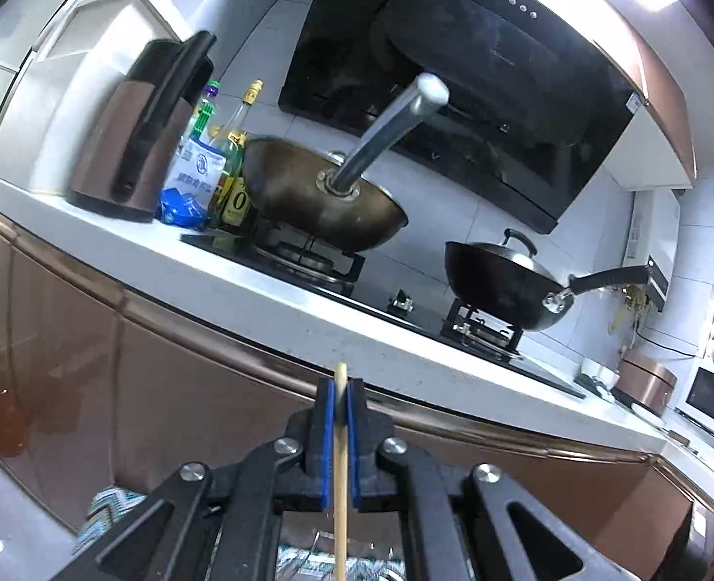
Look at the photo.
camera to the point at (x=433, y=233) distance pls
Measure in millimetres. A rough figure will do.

850 millimetres

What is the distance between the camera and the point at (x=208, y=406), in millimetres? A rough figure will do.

266 millimetres

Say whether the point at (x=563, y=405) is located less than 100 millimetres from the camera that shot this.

nope

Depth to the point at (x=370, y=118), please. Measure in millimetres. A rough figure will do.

720 millimetres

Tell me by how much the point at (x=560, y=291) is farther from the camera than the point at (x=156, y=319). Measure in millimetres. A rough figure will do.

213 millimetres

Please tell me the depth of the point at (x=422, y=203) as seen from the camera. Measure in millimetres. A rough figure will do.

833 millimetres

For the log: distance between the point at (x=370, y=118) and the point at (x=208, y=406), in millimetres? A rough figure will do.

761 millimetres

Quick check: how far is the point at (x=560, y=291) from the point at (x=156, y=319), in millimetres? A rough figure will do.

604 millimetres

